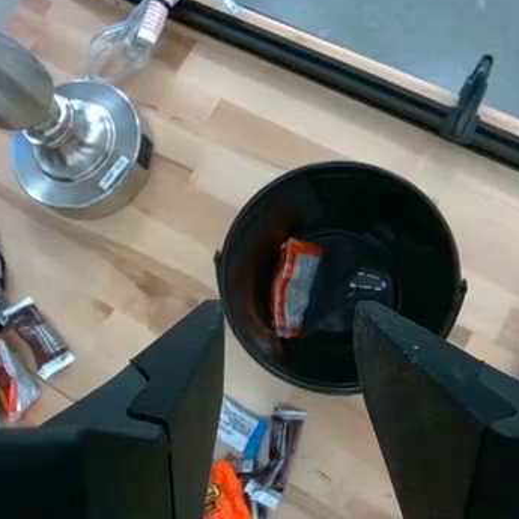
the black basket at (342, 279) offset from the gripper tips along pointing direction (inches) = 11
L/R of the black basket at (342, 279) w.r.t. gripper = right
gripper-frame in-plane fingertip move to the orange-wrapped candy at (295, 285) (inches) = 1 to the right, then 5 down
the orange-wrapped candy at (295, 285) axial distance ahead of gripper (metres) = 0.27
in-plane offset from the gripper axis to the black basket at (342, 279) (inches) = 2 to the right, then 5 down
